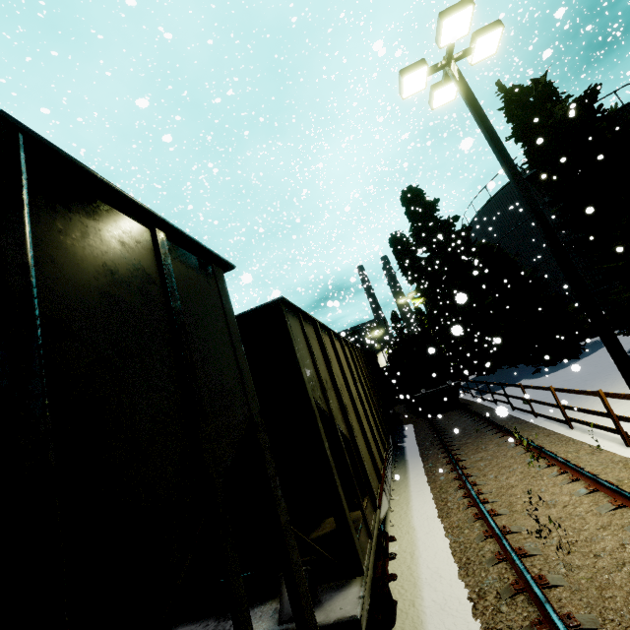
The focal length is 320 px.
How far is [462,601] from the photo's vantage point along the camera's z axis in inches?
171

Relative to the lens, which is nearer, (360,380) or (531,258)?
(360,380)

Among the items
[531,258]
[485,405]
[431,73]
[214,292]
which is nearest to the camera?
[214,292]

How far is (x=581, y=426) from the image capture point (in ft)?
31.2

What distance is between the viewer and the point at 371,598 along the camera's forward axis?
368 cm

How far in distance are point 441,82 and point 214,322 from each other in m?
9.71

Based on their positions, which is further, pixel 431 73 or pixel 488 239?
pixel 488 239

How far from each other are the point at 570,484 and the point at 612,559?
97.3 inches

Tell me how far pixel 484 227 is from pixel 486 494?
24.1 metres

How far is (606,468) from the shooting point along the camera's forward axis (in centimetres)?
649

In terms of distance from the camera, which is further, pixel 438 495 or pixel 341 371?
pixel 438 495

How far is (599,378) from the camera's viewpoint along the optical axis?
12688 millimetres

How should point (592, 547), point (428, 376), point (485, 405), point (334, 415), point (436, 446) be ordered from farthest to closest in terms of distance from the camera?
point (428, 376) → point (485, 405) → point (436, 446) → point (592, 547) → point (334, 415)

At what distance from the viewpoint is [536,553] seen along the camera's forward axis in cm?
467

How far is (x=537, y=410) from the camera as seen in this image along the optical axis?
12.9 metres

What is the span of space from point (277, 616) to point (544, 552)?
168 inches

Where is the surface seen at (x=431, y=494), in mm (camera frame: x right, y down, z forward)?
(3064, 4718, 8273)

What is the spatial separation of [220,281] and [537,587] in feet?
16.8

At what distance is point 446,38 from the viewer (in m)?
7.10

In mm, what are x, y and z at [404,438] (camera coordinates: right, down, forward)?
(4529, 6281, 16016)

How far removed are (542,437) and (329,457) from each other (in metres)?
9.49

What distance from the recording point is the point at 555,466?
7.30 meters

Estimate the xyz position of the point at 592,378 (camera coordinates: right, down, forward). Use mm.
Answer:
(11567, 2650, 13148)
